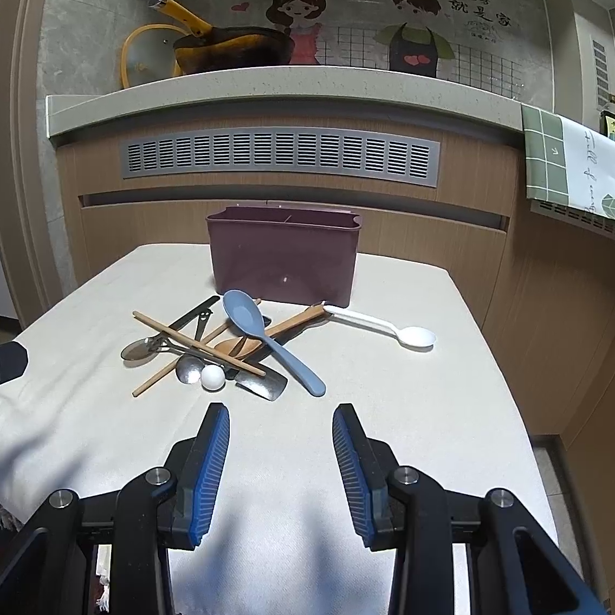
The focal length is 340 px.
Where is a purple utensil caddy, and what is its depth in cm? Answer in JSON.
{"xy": [291, 256], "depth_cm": 38.3}
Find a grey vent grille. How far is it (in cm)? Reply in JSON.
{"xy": [355, 153], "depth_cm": 47.8}
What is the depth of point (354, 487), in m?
0.082
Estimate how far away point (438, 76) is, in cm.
74.6
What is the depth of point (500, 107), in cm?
35.5
